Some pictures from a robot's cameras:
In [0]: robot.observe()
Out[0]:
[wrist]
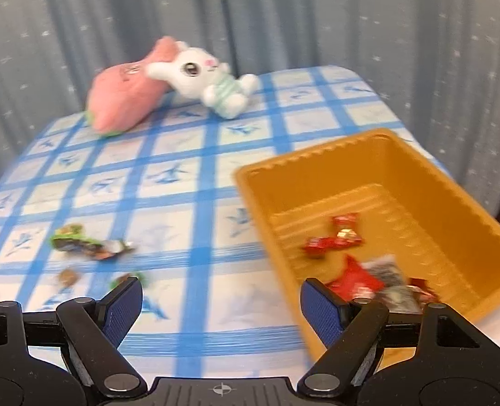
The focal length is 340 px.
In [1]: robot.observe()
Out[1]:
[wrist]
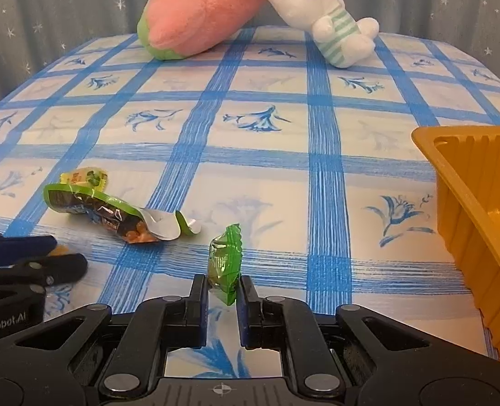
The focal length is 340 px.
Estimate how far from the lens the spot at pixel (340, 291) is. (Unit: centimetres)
19.3 centimetres
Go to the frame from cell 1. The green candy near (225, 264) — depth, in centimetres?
13.3 centimetres
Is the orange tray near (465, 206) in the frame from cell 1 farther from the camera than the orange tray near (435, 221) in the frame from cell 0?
no
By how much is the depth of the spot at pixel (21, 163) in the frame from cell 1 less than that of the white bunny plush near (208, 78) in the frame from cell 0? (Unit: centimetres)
27.8 centimetres
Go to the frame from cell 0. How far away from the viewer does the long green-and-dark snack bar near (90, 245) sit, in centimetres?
39.0 centimetres
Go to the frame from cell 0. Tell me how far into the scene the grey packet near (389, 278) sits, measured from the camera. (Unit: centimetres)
29.6 centimetres
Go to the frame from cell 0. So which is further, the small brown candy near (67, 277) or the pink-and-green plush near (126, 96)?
the pink-and-green plush
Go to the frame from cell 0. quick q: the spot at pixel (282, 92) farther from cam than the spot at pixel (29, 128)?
no
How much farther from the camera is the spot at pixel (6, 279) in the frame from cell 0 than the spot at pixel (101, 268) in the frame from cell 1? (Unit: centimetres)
18.1 centimetres
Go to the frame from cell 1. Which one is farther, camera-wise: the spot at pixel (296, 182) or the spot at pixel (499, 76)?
the spot at pixel (499, 76)
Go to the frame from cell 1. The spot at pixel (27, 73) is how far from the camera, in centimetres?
74.1 centimetres
